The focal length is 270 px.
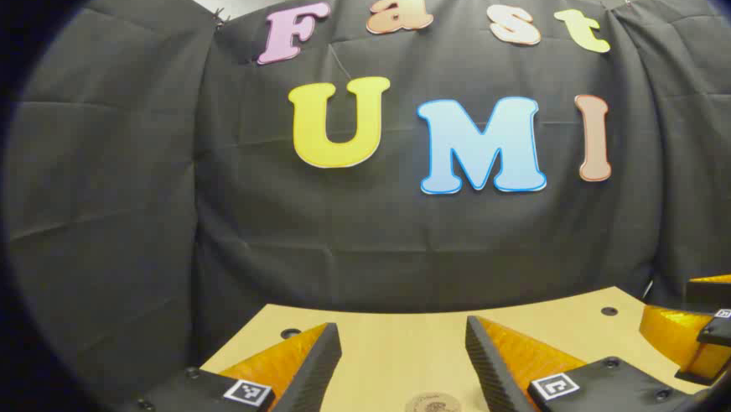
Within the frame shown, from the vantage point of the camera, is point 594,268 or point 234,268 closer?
point 594,268

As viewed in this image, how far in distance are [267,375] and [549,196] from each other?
78.7 centimetres

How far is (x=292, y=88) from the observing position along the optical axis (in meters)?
0.75

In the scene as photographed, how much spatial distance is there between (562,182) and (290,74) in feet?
3.01

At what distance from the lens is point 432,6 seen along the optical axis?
62.1cm

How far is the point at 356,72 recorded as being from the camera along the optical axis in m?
0.71

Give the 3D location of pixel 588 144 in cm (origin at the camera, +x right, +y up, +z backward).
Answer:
(63.6, 20.3, -55.5)

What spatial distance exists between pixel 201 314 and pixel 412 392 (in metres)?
0.89

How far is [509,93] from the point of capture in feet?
2.01

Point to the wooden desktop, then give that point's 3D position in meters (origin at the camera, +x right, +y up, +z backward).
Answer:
(382, 364), at (0.024, -0.371, -0.464)

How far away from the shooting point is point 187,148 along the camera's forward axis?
2.691ft

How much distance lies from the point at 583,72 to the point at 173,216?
1.47m

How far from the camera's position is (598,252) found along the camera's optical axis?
1.919ft

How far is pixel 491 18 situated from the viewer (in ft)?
1.90

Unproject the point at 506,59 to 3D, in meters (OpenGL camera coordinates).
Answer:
(0.402, 0.499, -0.601)

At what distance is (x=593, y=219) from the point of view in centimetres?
58.8

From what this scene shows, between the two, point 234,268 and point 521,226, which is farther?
point 234,268

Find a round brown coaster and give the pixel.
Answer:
[432, 408]
